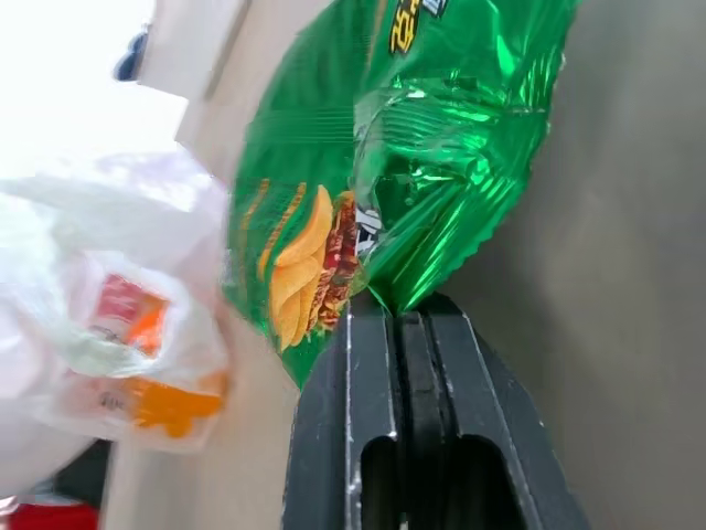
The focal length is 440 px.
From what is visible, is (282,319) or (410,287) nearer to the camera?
(410,287)

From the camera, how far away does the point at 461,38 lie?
8.9 cm

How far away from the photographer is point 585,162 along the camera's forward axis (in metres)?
0.092

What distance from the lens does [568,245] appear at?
90 millimetres

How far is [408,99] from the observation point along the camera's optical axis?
0.094 m

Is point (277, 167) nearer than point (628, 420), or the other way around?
point (628, 420)

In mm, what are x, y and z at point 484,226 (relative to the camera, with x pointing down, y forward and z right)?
(-7, 80, 25)

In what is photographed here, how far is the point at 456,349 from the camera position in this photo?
69mm

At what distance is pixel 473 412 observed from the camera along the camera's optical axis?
0.196ft

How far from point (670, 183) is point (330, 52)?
0.108 metres

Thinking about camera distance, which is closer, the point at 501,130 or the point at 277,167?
the point at 501,130

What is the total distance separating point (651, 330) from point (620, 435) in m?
0.019

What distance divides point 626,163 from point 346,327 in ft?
0.211

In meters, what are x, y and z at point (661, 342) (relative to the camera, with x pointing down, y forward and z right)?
(0.013, 0.073, 0.054)

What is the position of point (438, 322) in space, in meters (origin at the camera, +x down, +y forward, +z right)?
(0.010, 0.075, 0.016)

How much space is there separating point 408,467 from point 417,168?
54 millimetres

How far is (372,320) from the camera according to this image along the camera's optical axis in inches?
2.96

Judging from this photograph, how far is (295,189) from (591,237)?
0.091 meters

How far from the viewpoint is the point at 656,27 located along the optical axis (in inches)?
3.38

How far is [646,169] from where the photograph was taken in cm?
8.2
